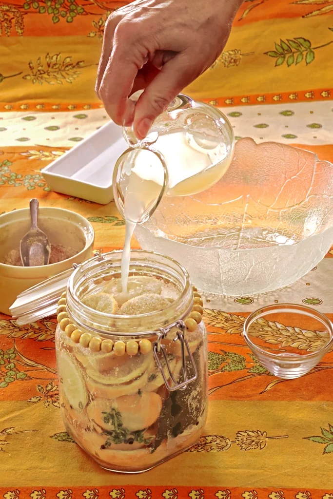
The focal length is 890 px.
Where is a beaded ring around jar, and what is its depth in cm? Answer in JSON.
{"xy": [120, 345], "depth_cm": 66.7}
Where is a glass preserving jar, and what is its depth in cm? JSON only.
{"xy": [131, 366], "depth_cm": 67.8}
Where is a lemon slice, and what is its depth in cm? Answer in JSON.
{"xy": [126, 411], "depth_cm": 67.5}
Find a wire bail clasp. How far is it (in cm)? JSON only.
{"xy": [184, 368], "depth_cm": 67.5}
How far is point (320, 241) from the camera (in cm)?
85.5
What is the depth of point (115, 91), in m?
0.764
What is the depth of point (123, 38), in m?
0.763
